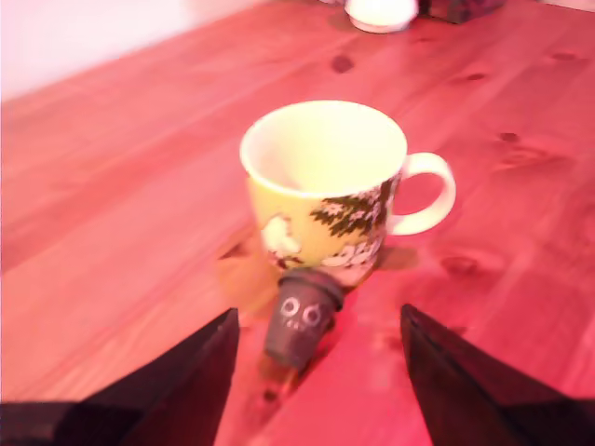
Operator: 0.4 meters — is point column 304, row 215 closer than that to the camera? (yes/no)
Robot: yes
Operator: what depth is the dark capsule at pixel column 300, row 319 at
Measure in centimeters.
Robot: 20 centimeters
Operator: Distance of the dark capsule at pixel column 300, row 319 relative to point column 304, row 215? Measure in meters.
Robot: 0.05 meters
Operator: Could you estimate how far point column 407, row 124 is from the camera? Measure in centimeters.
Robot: 37 centimeters
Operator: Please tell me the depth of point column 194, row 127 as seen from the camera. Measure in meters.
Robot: 0.39 meters
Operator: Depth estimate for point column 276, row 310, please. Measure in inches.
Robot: 8 inches
